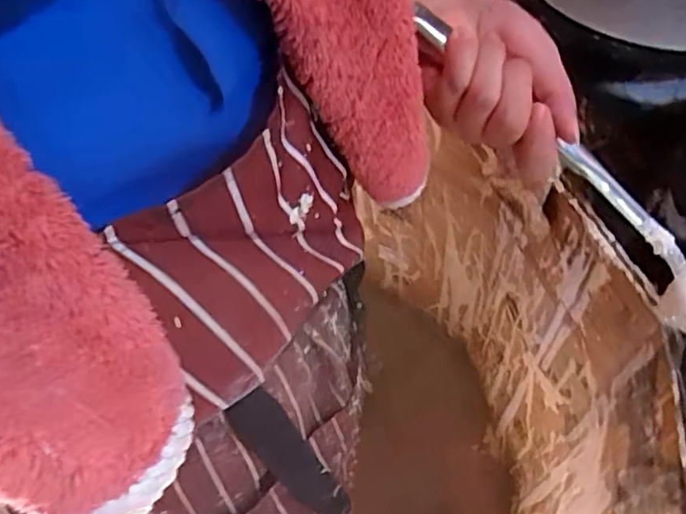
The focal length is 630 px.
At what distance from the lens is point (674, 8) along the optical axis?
850 mm

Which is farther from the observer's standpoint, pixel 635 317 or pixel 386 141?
pixel 635 317

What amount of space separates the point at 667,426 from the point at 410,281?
0.849 m

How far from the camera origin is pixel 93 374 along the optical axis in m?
0.163

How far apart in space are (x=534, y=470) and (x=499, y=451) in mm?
158

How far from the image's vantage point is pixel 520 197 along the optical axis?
820 mm

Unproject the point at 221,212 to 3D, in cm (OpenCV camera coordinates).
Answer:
(-4.6, -1.7, 24.6)

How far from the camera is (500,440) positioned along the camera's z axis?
4.365 feet

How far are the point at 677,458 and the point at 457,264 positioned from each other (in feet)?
2.175

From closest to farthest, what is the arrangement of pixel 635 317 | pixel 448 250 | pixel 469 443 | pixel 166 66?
pixel 166 66, pixel 635 317, pixel 448 250, pixel 469 443

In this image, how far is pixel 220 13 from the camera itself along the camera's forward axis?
0.247m

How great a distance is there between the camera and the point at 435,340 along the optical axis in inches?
57.94

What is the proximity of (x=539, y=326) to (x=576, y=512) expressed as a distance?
276mm

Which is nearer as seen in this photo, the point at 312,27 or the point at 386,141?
the point at 312,27

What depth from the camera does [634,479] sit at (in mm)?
649

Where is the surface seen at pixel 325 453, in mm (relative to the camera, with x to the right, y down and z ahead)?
(-13, 157, 498)

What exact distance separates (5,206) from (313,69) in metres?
0.155

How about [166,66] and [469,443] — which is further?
[469,443]

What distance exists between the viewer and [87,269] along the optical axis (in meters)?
0.157

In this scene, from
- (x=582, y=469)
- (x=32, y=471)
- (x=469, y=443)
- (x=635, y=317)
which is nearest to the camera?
(x=32, y=471)

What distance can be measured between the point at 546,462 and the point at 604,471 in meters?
0.305

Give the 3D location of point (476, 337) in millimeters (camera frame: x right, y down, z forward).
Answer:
(286, 173, 1320)

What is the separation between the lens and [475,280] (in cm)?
120.6
